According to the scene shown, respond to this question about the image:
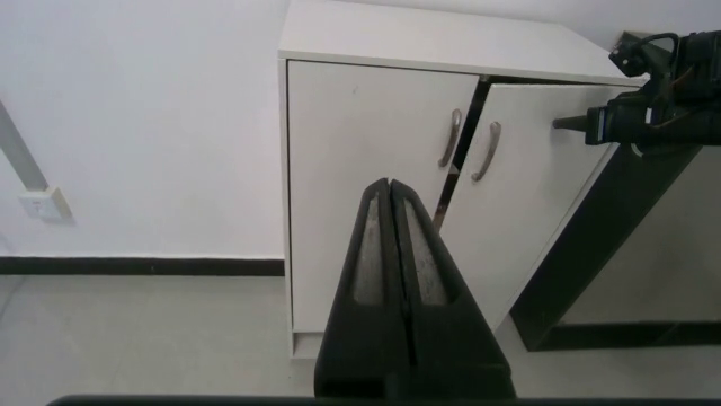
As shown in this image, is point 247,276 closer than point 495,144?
No

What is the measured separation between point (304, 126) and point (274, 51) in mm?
308

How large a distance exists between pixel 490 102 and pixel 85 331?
112.7cm

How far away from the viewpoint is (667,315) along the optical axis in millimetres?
1031

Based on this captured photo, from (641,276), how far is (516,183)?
0.522m

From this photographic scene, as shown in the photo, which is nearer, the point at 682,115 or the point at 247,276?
the point at 682,115

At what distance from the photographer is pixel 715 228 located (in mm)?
772

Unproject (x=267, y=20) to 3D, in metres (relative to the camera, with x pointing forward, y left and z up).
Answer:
(0.686, 0.171, 0.347)

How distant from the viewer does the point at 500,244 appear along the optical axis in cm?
72.1

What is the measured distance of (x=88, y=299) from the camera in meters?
1.030

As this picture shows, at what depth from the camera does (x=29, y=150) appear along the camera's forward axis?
0.821 meters

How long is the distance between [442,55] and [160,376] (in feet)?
3.170

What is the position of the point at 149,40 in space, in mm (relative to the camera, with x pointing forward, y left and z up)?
(693, 397, 315)

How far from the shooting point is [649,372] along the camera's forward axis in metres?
1.073

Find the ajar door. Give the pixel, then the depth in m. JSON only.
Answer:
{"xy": [530, 226], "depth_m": 0.695}

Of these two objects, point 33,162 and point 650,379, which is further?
point 650,379

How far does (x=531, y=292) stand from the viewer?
104.7 cm

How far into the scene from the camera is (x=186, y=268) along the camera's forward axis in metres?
1.091
